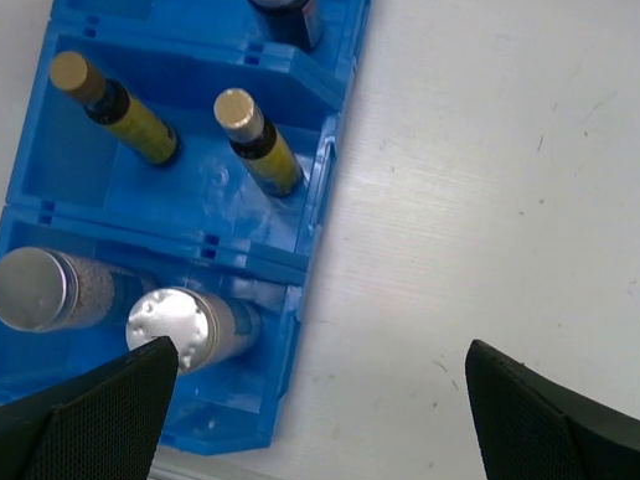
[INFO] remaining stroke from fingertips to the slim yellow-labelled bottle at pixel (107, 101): 260 millimetres
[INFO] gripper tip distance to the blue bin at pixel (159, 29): 343 millimetres
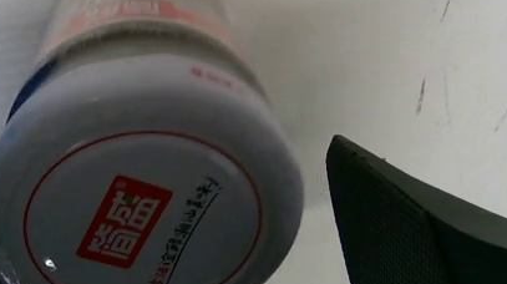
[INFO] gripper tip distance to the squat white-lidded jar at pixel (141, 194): 63 millimetres
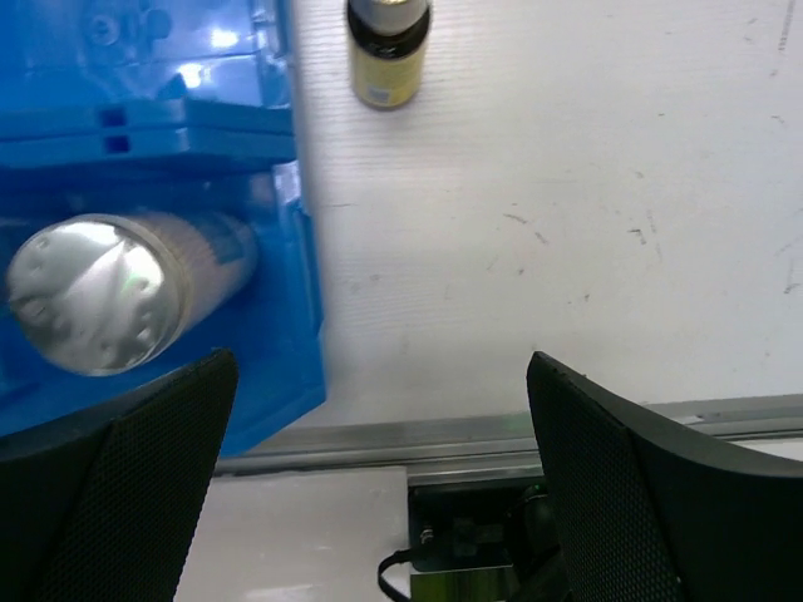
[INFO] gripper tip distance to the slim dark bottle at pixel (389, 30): 132 millimetres
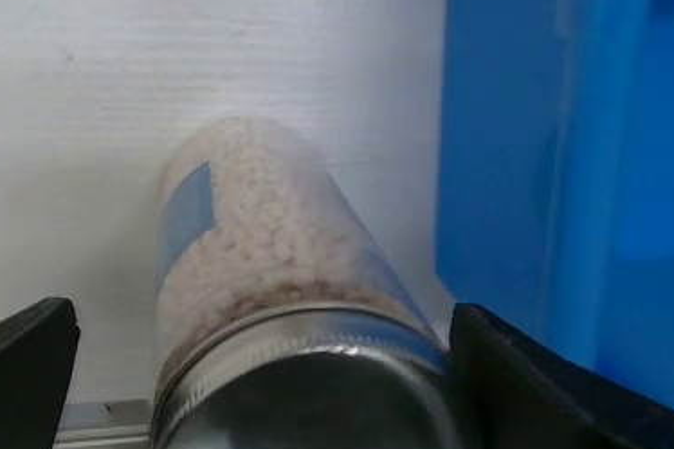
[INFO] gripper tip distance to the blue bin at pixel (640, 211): 195 millimetres
